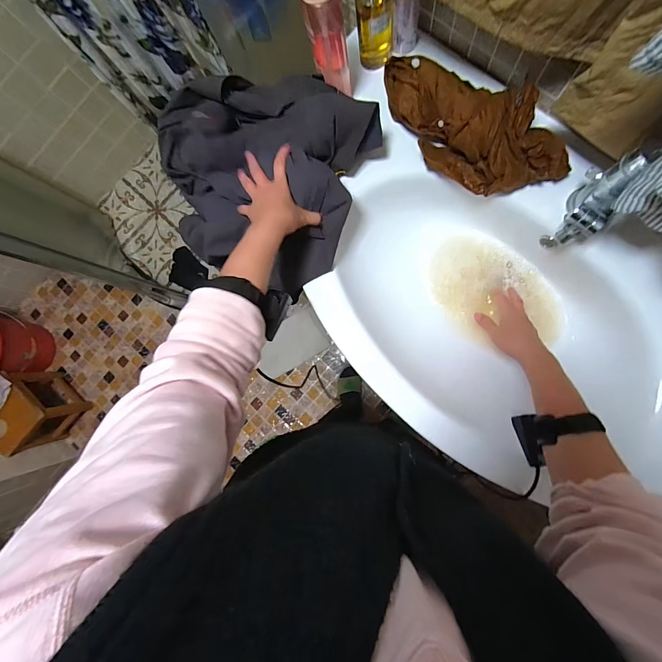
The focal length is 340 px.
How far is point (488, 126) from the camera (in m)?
0.473
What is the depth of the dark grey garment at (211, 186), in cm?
56.3
